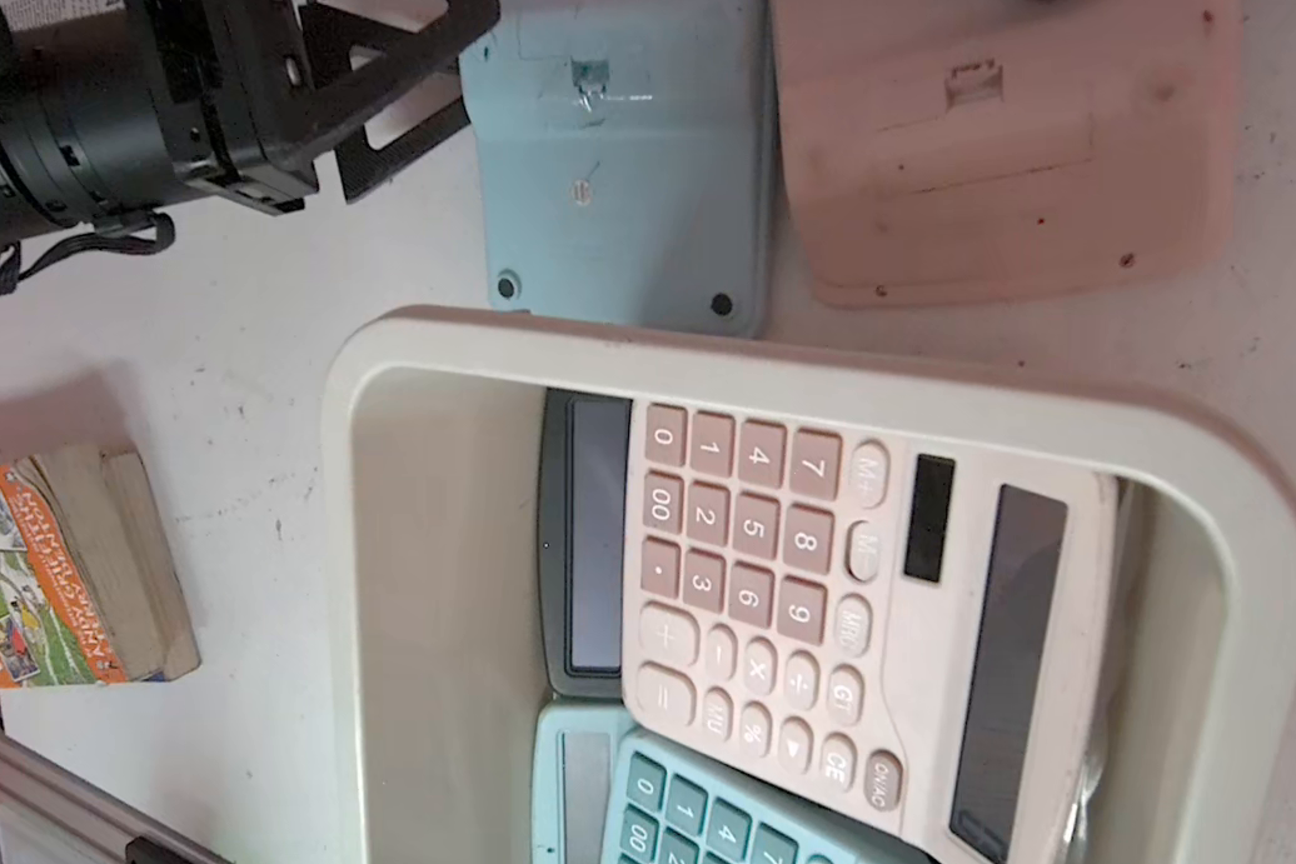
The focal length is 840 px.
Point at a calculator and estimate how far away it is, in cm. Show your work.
Position in the image: (867, 587)
Edge pixels: (623, 616), (1095, 697)
Apparent size = √((1095 - 623)² + (697 - 616)²) = 479 px
True size ≈ 14.4 cm
Depth = focal length × true size / apparent size = 840 × 14.4 / 479 = 25.3 cm
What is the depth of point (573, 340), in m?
0.187
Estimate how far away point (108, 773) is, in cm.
60.5
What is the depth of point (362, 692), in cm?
24.4
